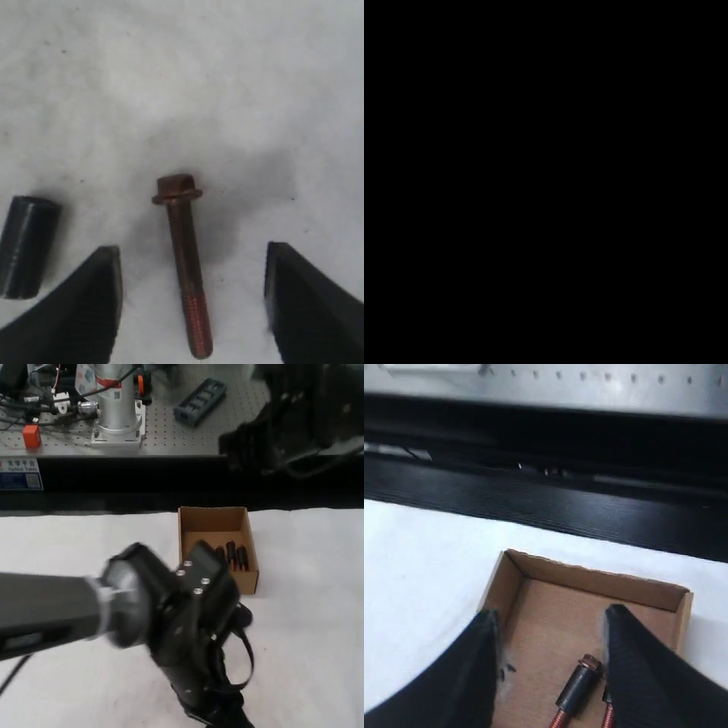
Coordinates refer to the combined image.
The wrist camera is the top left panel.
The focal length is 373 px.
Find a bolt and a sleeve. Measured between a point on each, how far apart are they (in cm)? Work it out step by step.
Bolt: pixel (183, 265), depth ~ 14.8 cm
Sleeve: pixel (24, 244), depth ~ 13.1 cm
Offset across the image ~ 5.6 cm
Depth offset = 14.8 - 13.1 = 1.7 cm
Total distance = sqrt(offset across the image**2 + depth offset**2) = sqrt(5.6**2 + 1.7**2) = 5.9 cm
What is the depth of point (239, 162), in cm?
16.1
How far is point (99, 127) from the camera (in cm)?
15.1
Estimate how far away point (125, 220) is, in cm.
15.2
